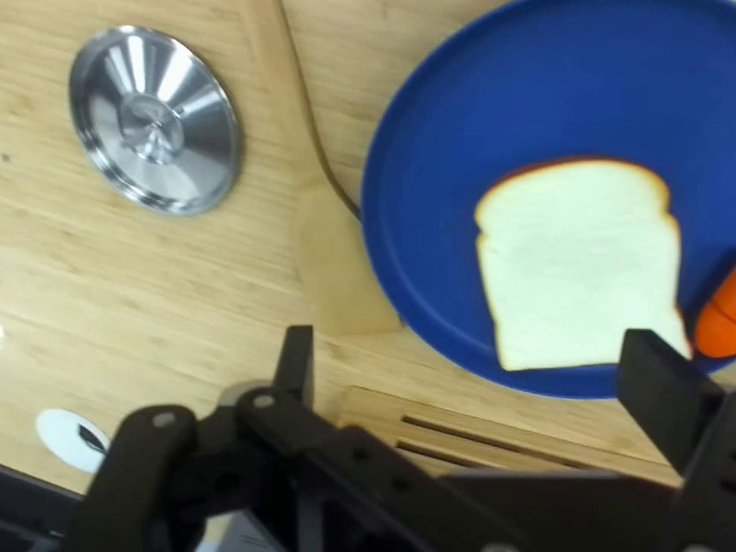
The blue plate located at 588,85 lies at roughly 288 mm from the camera.
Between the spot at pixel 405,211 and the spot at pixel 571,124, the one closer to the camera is the spot at pixel 571,124.
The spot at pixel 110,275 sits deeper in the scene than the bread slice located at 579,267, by 132 mm.
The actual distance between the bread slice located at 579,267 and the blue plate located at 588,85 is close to 99 mm.
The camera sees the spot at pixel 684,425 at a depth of 129 mm.
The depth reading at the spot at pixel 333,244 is 371 mm.
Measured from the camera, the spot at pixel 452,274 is 368 mm away.
